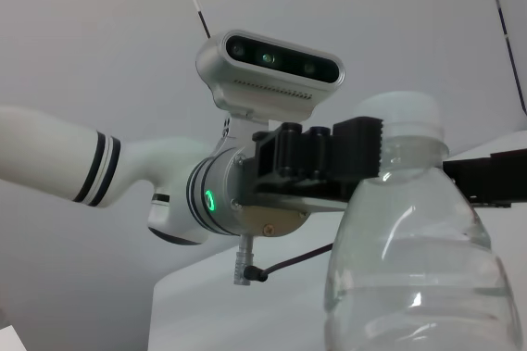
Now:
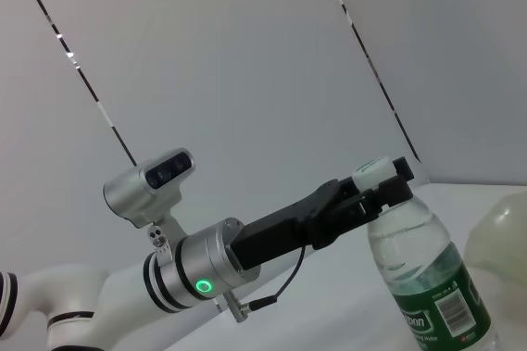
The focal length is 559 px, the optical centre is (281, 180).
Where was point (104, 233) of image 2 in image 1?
[176, 124]
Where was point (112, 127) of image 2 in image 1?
[198, 12]
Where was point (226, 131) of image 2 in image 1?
[317, 36]
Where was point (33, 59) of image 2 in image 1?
out of view
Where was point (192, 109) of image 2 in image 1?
[285, 6]
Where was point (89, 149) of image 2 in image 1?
[172, 33]
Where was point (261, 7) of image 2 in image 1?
out of view
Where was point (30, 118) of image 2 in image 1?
out of view
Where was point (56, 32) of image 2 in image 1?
out of view
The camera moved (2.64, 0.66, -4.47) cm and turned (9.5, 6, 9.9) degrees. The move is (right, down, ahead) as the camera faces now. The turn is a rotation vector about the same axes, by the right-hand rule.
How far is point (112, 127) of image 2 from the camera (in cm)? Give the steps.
In image 1: (198, 12)
Lens distortion: small
Corrected for the turn = (198, 12) rotated by (-9.5, -6, -9.9) degrees = (121, 127)
Shift in x = 121 - 112 = 9 px, too small to triangulate
Depth by eye ≈ 78.8 cm
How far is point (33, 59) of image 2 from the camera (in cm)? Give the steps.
In image 1: out of view, so can't triangulate
Depth by eye ≈ 75.3 cm
